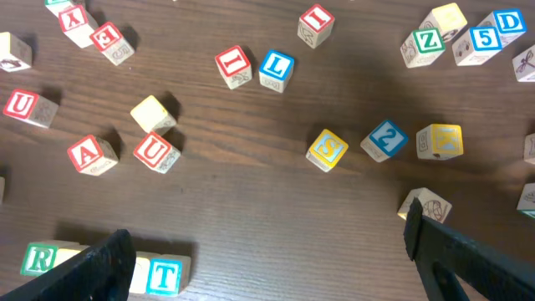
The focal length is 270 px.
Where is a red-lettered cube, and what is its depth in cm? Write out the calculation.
Location: (92, 154)
Edge pixels: (82, 139), (102, 172)
Size in the image = sqrt((102 - 82)**2 + (172 - 139)**2) = 39 px
True size ~ 4.1 cm
Distance from the camera = focal length * true size / size in the image = 270 * 4.1 / 39 = 28.4 cm
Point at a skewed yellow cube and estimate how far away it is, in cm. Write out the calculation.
Location: (328, 150)
Edge pixels: (314, 141), (339, 160)
Size in the image = sqrt((339 - 314)**2 + (160 - 141)**2) = 31 px
True size ~ 3.0 cm
Distance from the camera = focal length * true size / size in the image = 270 * 3.0 / 31 = 26.1 cm
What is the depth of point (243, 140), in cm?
30.6
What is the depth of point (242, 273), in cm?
27.3
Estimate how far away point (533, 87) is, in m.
0.31
